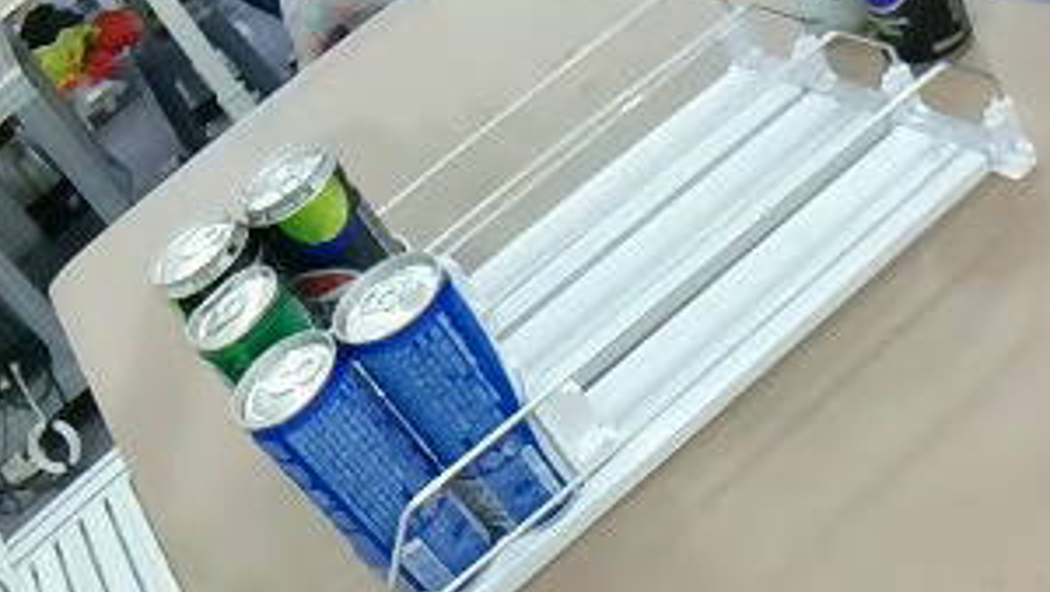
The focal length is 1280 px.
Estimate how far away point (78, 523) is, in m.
1.055
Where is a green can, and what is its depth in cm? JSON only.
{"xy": [253, 310], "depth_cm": 55.6}
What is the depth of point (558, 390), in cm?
57.8
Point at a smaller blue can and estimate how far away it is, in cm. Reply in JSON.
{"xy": [306, 404], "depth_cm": 49.1}
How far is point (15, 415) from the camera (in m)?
2.734
